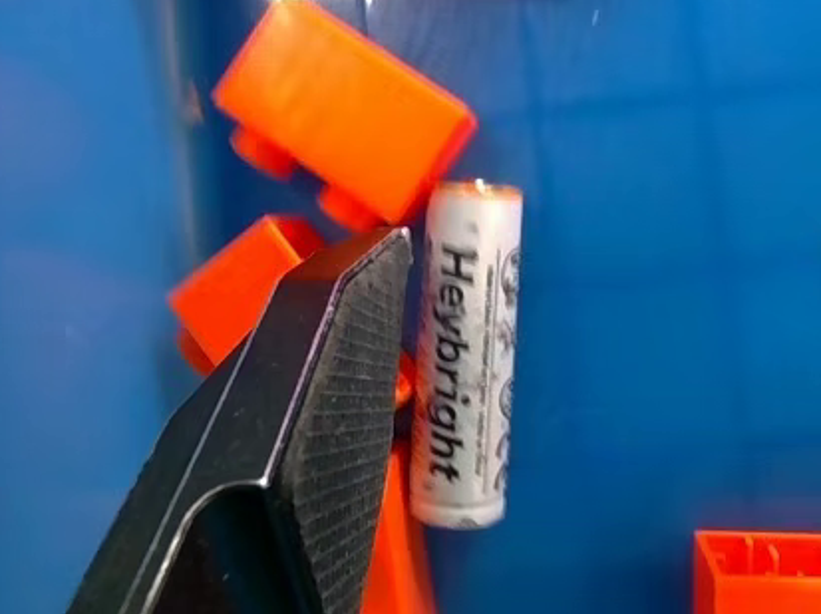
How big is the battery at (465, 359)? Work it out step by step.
True size ≈ 5.2 cm
Opposite edges: (454, 528), (477, 181)
Size in pixels = sqrt((477 - 454)^2 + (528 - 181)^2) = 348 px
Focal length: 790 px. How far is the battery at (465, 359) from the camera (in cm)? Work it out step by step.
Distance from the camera = focal length * true size / size in pixels = 790 * 5.2 / 348 = 11.8 cm
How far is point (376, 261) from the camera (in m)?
0.089
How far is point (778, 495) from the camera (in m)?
0.127
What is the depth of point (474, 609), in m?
0.130
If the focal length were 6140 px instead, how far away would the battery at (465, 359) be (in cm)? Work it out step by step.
Distance from the camera = focal length * true size / size in pixels = 6140 * 5.2 / 348 = 91.7 cm
